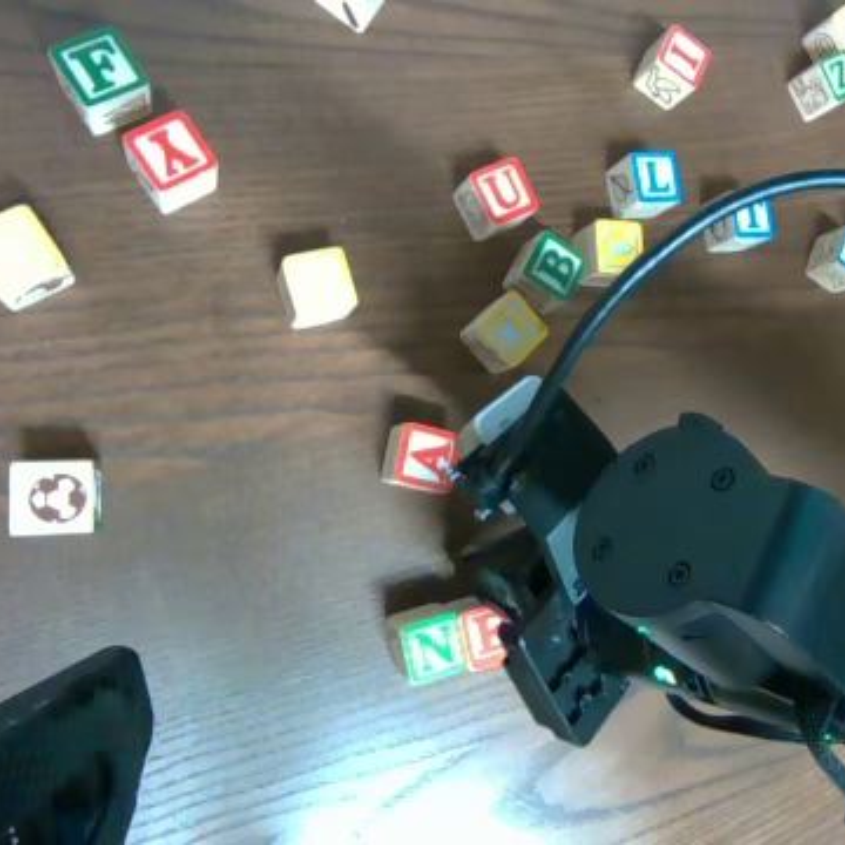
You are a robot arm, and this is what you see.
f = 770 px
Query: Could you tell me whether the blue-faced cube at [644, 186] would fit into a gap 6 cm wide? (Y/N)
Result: Y.
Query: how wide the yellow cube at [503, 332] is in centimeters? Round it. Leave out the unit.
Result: 4
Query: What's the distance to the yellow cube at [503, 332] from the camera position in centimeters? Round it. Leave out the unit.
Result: 40
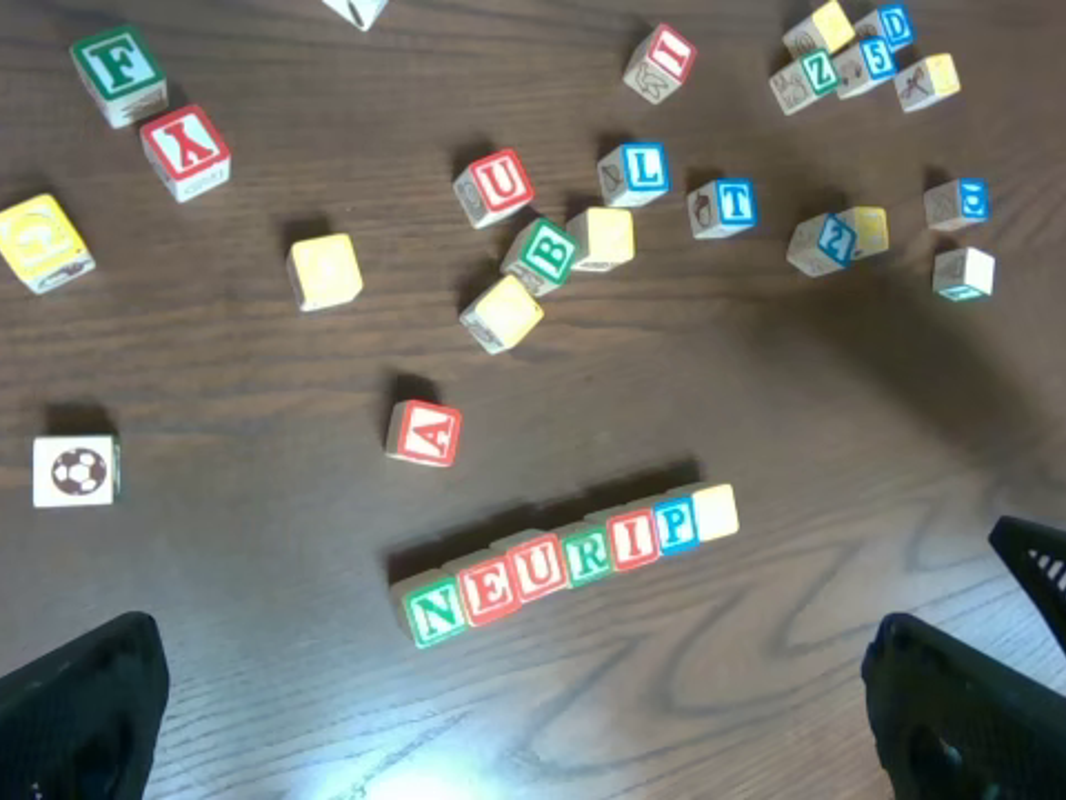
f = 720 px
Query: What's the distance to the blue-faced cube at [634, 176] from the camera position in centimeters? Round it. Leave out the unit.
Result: 44
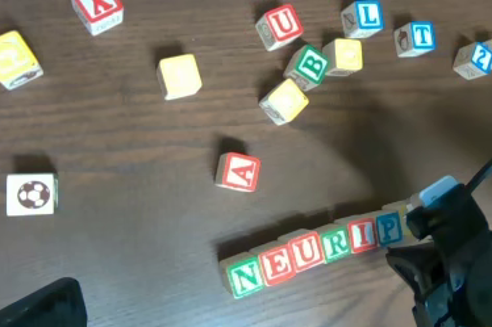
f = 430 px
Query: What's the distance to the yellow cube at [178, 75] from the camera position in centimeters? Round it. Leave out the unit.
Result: 36
